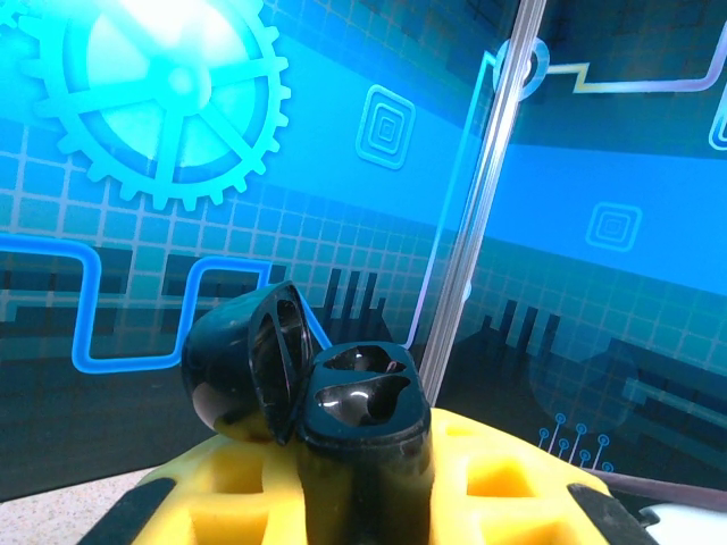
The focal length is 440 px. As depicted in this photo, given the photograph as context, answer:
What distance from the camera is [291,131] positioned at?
23.89 inches

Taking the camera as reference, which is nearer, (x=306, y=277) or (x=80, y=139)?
(x=80, y=139)

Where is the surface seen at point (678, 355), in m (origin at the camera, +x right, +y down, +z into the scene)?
(0.474, 0.126, 0.657)

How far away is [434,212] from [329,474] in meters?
0.816

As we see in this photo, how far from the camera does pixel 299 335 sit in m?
0.092

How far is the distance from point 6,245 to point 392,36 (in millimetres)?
578

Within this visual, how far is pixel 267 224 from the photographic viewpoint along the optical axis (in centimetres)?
61.9

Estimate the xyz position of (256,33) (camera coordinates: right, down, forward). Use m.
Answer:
(-0.132, -0.294, 0.540)

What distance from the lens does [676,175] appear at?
674 mm

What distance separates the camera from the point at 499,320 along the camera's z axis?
87.0 centimetres

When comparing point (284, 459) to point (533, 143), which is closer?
point (284, 459)

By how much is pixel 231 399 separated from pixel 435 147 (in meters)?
0.795

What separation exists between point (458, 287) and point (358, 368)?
2.788ft

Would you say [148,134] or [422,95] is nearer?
[148,134]

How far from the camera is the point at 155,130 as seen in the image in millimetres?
492

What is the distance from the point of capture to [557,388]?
781 millimetres

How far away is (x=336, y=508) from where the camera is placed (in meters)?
0.063

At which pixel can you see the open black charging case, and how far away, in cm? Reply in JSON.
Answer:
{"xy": [361, 397], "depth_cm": 7.7}
